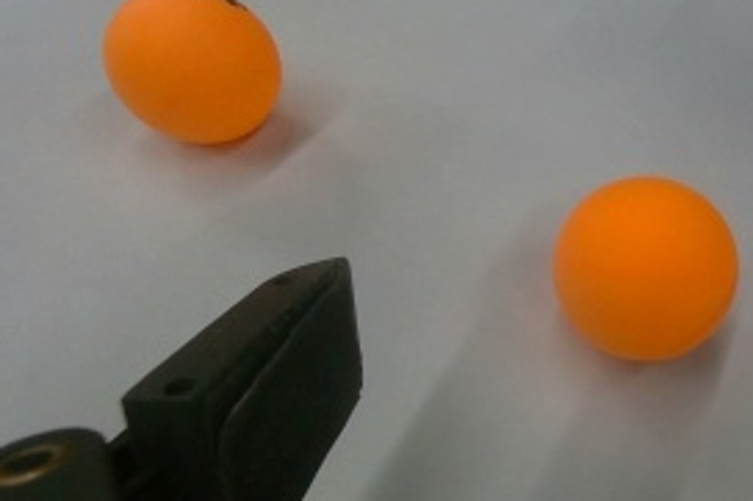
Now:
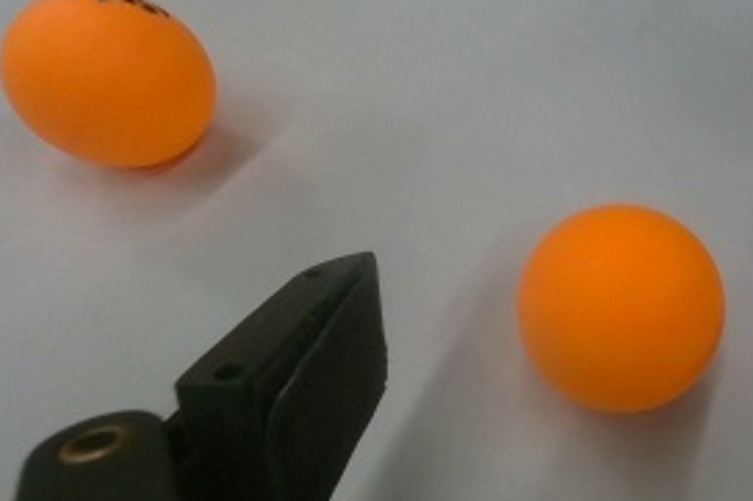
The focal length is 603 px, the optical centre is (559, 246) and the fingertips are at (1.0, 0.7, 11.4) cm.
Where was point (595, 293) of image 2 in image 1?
[625, 250]
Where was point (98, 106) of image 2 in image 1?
[185, 86]
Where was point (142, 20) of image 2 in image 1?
[224, 14]
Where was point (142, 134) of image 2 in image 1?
[219, 112]
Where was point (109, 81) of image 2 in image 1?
[196, 64]
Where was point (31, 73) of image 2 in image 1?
[129, 56]
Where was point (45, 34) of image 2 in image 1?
[145, 22]
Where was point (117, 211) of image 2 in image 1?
[190, 182]
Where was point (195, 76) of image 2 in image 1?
[264, 65]
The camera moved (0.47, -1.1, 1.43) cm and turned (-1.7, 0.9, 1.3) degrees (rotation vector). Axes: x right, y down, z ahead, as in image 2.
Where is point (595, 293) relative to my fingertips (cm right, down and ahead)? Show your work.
Match in image 1: (625, 250)
Lens distortion: small
Without the rotation = (625, 250) rotated by (1.7, -0.9, -1.3) degrees = (615, 231)
Shift in y = 231 - 293 = -62 px
Pixels from centre = 231 - 246 = -15 px
Depth = (focal length · move down - pixels from centre · move ahead) / shift = (603 · (-1.1) - (-15) · 1.43) / (-62) = (-663.3 - (-21.45)) / (-62) = -641.85 / (-62) = 10.4 cm
Right of the camera = (x - centre x) · depth / focal length = (595 - 559) · 10.4 / 603 = 0.6 cm
Down from the camera = (y - centre y) · depth / focal length = (293 - 246) · 10.4 / 603 = 0.8 cm
Offset = (right, down, depth) - fingertips = (0.6, 0.8, 10.4) - (1.0, 0.7, 11.4) = (-0.4, 0.1, -1.0) cm
Would the fingertips close on that exact spot? yes
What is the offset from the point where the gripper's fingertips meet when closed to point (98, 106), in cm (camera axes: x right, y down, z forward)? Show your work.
Match in image 1: (185, 86)
Lens distortion: small
Without the rotation = (185, 86) rotated by (1.7, -0.9, -1.3) degrees = (165, 74)
Shift in x = 165 - 98 = 67 px
Pixels from centre = 165 - 559 = -394 px
Depth = (focal length · move right - pixels from centre · move ahead) / shift = (603 · 0.47 - (-394) · 1.43) / 67 = (283.41 - (-563.42)) / 67 = 846.83 / 67 = 12.6 cm
Right of the camera ≈ -9.8 cm
Down from the camera ≈ -3.0 cm
Offset = (right, down, depth) - fingertips = (-9.8, -3.0, 12.6) - (1.0, 0.7, 11.4) = (-10.8, -3.7, 1.2) cm
Would the fingertips close on that exact spot? no
